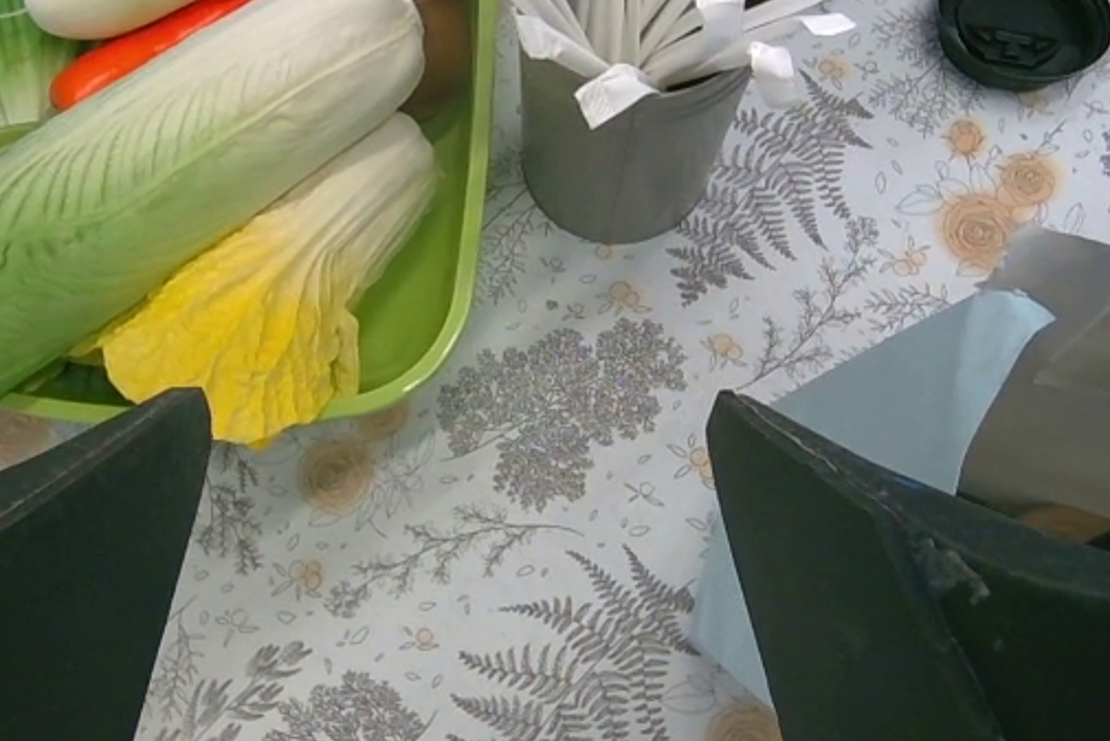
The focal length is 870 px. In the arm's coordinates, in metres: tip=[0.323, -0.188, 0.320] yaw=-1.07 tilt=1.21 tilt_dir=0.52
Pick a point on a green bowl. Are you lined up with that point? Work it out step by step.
Green bowl: pixel (412, 311)
Where the gripper would land if it went straight down: (499, 540)
Gap right in the picture ≈ -0.047 m
Gap up in the picture ≈ 0.119 m
Picture right, in the arm's axes = (cos(yaw), sin(yaw)) = (cos(-1.07), sin(-1.07)) = (0.480, -0.877)
Picture up, in the arm's axes = (-sin(yaw), cos(yaw)) = (0.877, 0.480)
Move = gap right × picture right + gap up × picture up = -0.047 × (0.480, -0.877) + 0.119 × (0.877, 0.480) = (0.082, 0.098) m
Goal = tip + move = (0.323, -0.188) + (0.082, 0.098) = (0.405, -0.090) m
Distance to move = √(0.082² + 0.098²) = 0.128 m
Lined up (within 0.02 m)? 0.128 ≥ 0.02, so no
